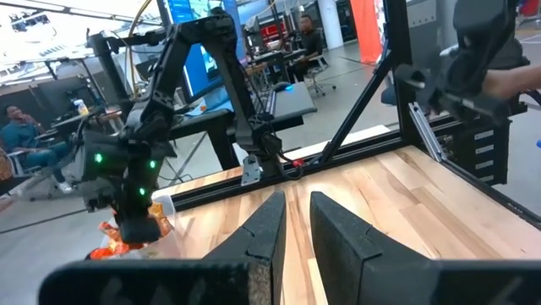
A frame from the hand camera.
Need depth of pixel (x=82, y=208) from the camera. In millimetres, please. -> About 3312 millimetres.
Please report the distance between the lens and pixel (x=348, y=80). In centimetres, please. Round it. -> About 474 centimetres.
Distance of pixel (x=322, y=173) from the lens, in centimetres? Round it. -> About 68 centimetres.
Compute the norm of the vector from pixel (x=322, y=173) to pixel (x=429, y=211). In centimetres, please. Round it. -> About 27 centimetres.
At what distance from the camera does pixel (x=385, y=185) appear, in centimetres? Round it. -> About 56 centimetres.
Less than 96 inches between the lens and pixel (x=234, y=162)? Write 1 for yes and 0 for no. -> 1
